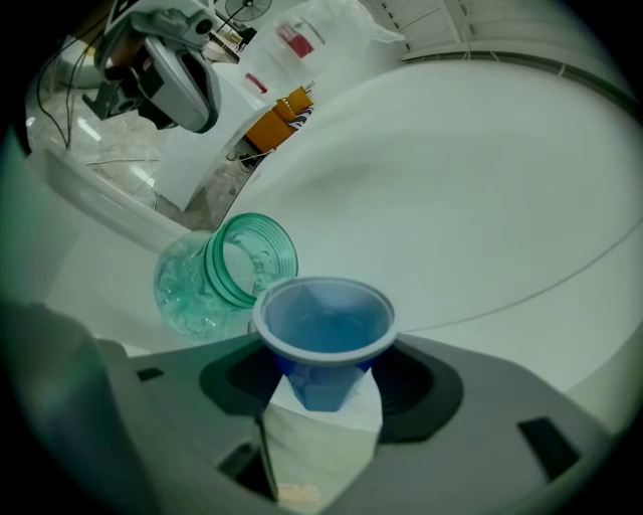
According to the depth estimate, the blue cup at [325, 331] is 106 mm from the camera.
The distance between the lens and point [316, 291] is 107 mm.
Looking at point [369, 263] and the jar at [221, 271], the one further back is point [369, 263].
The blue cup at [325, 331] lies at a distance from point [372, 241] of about 126 mm.
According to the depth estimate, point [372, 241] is 188 mm from the camera.
